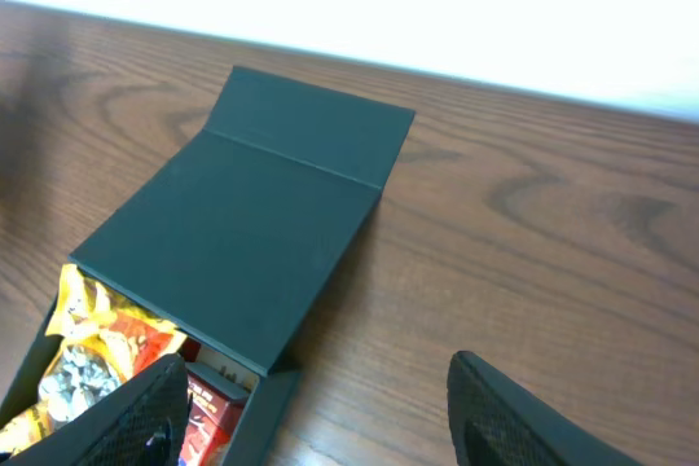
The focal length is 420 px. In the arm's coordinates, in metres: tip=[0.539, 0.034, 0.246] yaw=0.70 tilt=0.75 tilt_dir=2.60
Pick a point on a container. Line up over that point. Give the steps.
Container: pixel (240, 233)
Spot straight below the gripper: (405, 361)
Error right in the picture ≈ -0.124 m
Error up in the picture ≈ 0.099 m
Picture right, in the arm's axes = (cos(yaw), sin(yaw)) = (cos(0.70), sin(0.70)) = (0.765, 0.644)
Picture up, in the arm's axes = (-sin(yaw), cos(yaw)) = (-0.644, 0.765)
Move = error right · picture right + error up · picture up = -0.124 · (0.765, 0.644) + 0.099 · (-0.644, 0.765) = (-0.159, -0.004) m
New position = tip + move = (0.539, 0.034) + (-0.159, -0.004) = (0.380, 0.030) m
Length of the move = √((-0.159)² + (-0.004)²) = 0.159 m
Already lined up (within 0.02 m)? 0.159 ≥ 0.02, so no
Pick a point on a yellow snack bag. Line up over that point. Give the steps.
Yellow snack bag: pixel (83, 363)
Spot straight below the gripper: (405, 361)
Error right in the picture ≈ -0.250 m
Error up in the picture ≈ -0.005 m
Picture right, in the arm's axes = (cos(yaw), sin(yaw)) = (cos(0.70), sin(0.70)) = (0.765, 0.644)
Picture up, in the arm's axes = (-sin(yaw), cos(yaw)) = (-0.644, 0.765)
Move = error right · picture right + error up · picture up = -0.250 · (0.765, 0.644) + (-0.005) · (-0.644, 0.765) = (-0.188, -0.165) m
New position = tip + move = (0.539, 0.034) + (-0.188, -0.165) = (0.351, -0.131) m
Length of the move = √((-0.188)² + (-0.165)²) = 0.250 m
Already lined up (within 0.02 m)? 0.250 ≥ 0.02, so no
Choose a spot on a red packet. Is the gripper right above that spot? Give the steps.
Red packet: pixel (206, 401)
Spot straight below the gripper: (405, 361)
Error right in the picture ≈ -0.130 m
Error up in the picture ≈ -0.028 m
Picture right, in the arm's axes = (cos(yaw), sin(yaw)) = (cos(0.70), sin(0.70)) = (0.765, 0.644)
Picture up, in the arm's axes = (-sin(yaw), cos(yaw)) = (-0.644, 0.765)
Move = error right · picture right + error up · picture up = -0.130 · (0.765, 0.644) + (-0.028) · (-0.644, 0.765) = (-0.081, -0.105) m
New position = tip + move = (0.539, 0.034) + (-0.081, -0.105) = (0.458, -0.071) m
Length of the move = √((-0.081)² + (-0.105)²) = 0.133 m
Lined up (within 0.02 m)? 0.133 ≥ 0.02, so no
